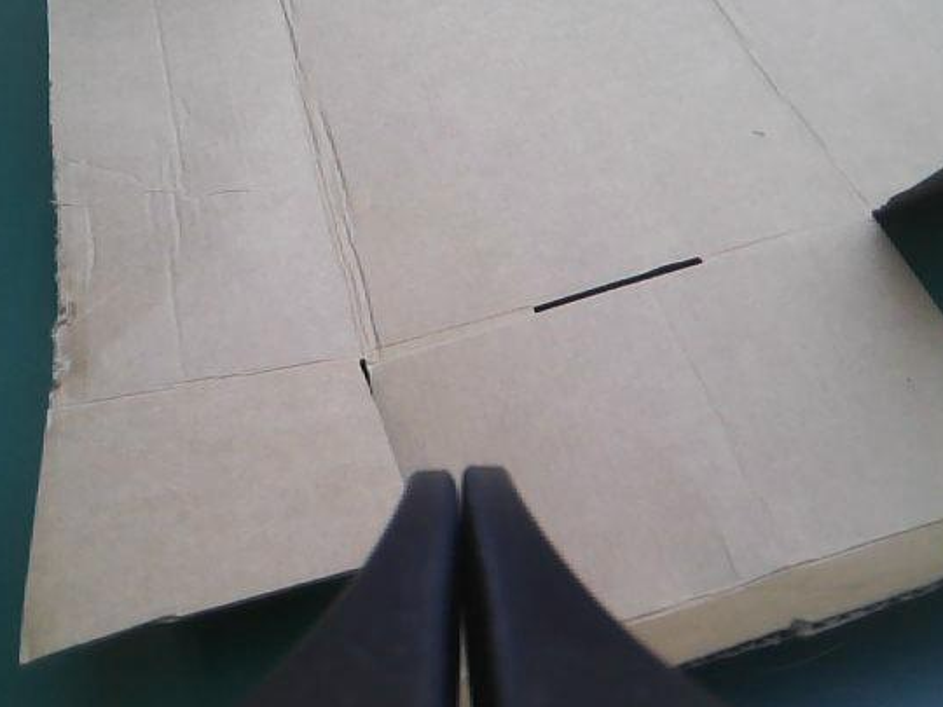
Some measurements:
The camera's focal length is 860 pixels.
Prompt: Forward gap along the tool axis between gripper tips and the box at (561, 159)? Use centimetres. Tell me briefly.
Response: 22.6 centimeters forward.

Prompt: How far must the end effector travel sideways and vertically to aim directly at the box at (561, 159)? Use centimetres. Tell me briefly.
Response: 4.3 centimeters right and 0.8 centimeters up, roughly.

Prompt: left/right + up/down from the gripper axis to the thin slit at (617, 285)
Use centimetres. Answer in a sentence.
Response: The gripper should go 5.8 centimeters right and 2.7 centimeters down.

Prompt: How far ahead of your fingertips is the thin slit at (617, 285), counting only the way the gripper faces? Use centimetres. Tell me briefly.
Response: The thin slit at (617, 285): 17.9 centimeters.

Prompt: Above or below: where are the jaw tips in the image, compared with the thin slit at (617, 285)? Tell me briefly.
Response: In the image, the jaw tips are below the thin slit at (617, 285).

